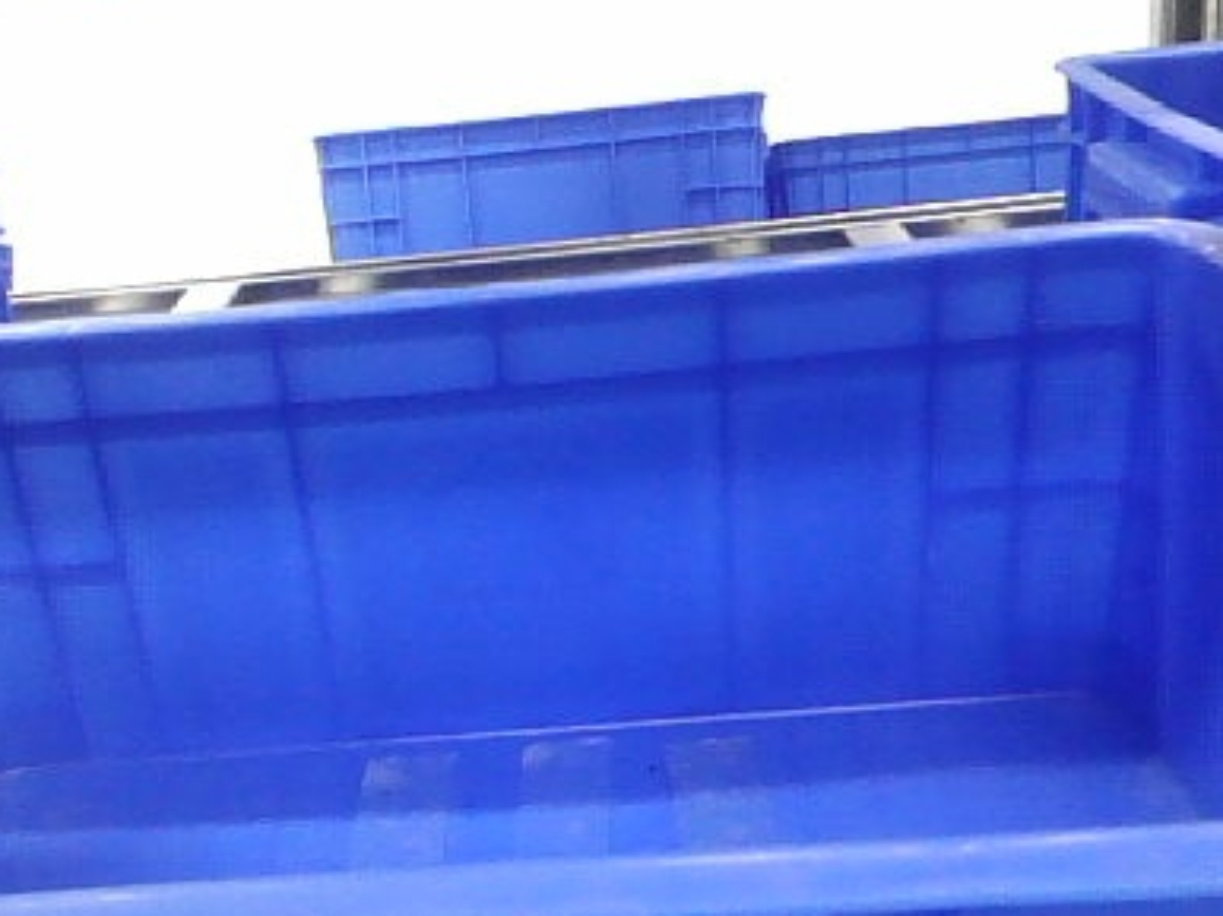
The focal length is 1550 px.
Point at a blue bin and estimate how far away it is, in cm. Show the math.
Location: (682, 160)
Edge pixels: (326, 199), (764, 155)
Span in pixels = sqrt((764 - 326)^2 + (199 - 155)^2) = 440 px
Physical span ≈ 40.2 cm
Distance = focal length * physical span / span in pixels = 1550 * 40.2 / 440 = 141.6 cm
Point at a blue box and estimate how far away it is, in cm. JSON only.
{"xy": [1018, 156], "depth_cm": 167.5}
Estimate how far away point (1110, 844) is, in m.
0.20
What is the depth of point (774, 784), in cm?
50.2
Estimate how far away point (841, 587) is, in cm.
51.5
